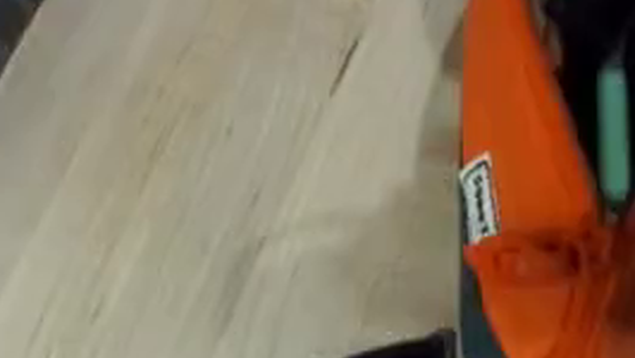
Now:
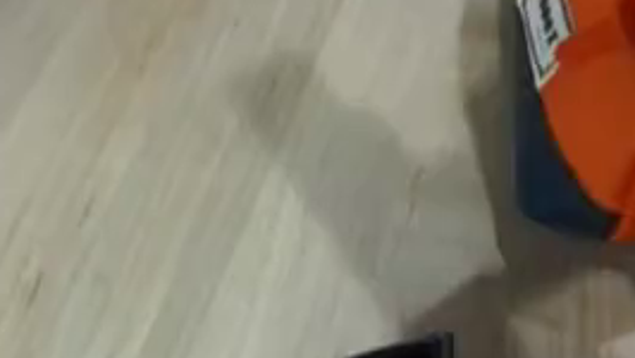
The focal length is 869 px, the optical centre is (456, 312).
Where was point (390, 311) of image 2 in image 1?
out of view
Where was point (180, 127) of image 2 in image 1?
[176, 234]
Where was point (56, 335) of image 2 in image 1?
out of view
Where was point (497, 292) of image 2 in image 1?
out of view
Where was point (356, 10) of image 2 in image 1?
[333, 124]
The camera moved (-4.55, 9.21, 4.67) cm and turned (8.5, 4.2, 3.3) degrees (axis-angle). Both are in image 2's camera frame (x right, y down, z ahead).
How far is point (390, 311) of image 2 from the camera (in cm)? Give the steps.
In image 1: out of view, so can't triangulate
Estimated depth ≈ 27.9 cm
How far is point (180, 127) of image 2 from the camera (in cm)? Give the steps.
In image 1: (176, 234)
Lens distortion: small
Corrected for the turn = (176, 234) rotated by (-8.5, -4.2, -3.3) degrees = (104, 381)
Shift in y = 381 - 127 = 254 px
Pixels from centre = 381 - 312 = 69 px
Depth = (focal length * move down - pixels from centre * move ahead) / shift = (869 * 9.21 - 69 * 4.67) / 254 = (8003.49 - 322.23) / 254 = 7681.26 / 254 = 30.2 cm
